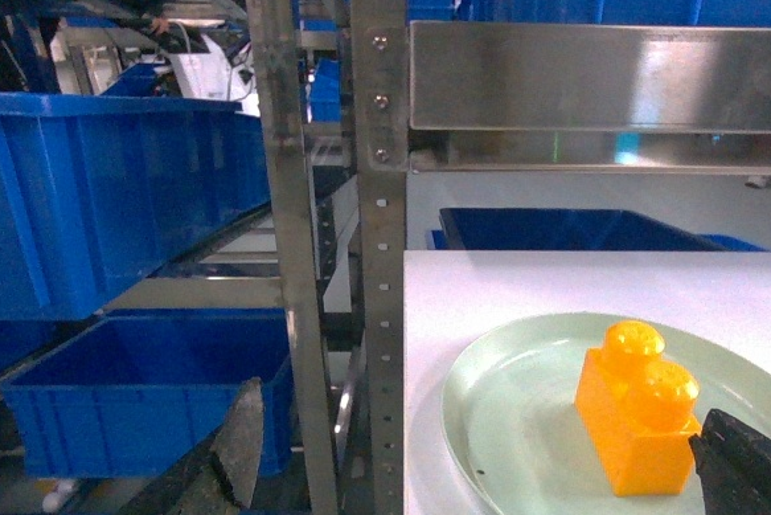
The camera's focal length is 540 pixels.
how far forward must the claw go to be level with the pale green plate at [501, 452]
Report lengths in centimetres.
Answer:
11.3 cm
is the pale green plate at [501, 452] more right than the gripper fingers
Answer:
yep
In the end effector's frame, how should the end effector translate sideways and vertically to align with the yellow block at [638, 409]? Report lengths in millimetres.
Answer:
right: 79 mm, down: 74 mm
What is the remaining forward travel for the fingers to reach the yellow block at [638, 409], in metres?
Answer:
0.094 m
